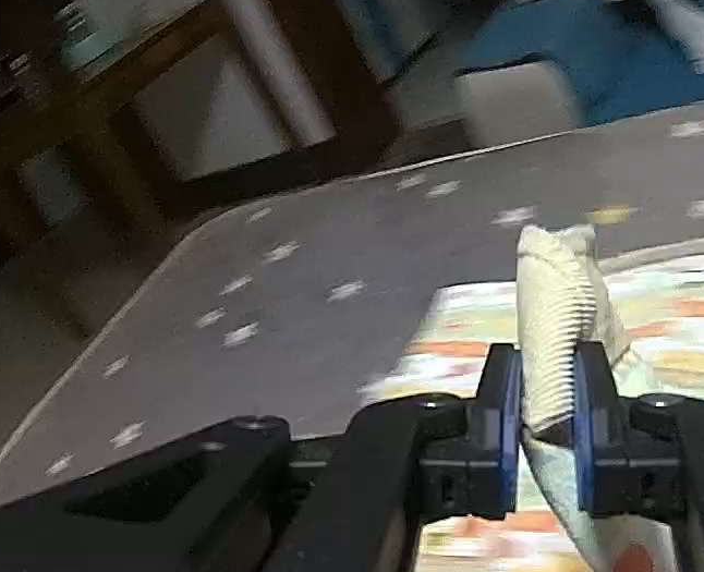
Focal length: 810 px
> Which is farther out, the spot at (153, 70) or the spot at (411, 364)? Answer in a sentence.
Ranking the spot at (153, 70) and the spot at (411, 364) by depth, the farther comes out as the spot at (153, 70).
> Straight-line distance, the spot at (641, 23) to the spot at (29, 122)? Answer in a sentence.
As the crow flies, the spot at (641, 23) to the spot at (29, 122) is 1.83 m.
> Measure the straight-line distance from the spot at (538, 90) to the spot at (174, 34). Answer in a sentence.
A straight line from the spot at (538, 90) to the spot at (174, 34) would be 1.48 m long.
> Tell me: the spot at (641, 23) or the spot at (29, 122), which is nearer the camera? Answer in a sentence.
In this photo, of the spot at (641, 23) and the spot at (29, 122), the one closer to the camera is the spot at (641, 23).
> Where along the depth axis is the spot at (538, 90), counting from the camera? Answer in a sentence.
In this image, the depth of the spot at (538, 90) is roughly 1.31 m.
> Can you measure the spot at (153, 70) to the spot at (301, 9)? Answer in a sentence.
The spot at (301, 9) lies at a distance from the spot at (153, 70) of about 0.57 m.
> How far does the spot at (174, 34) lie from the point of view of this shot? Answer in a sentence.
The spot at (174, 34) lies at roughly 2.41 m from the camera.
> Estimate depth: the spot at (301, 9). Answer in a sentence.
In this image, the depth of the spot at (301, 9) is roughly 2.58 m.
